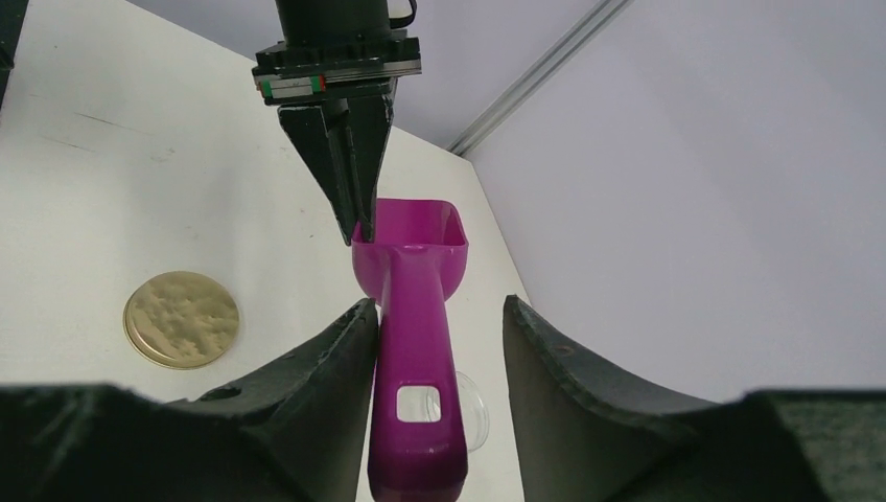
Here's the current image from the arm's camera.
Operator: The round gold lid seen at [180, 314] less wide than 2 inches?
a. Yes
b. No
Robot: b
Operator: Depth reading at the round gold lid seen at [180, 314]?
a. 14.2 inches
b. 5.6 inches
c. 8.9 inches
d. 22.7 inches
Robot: a
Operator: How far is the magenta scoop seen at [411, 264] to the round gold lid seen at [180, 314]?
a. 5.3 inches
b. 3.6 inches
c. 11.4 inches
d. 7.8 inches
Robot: c
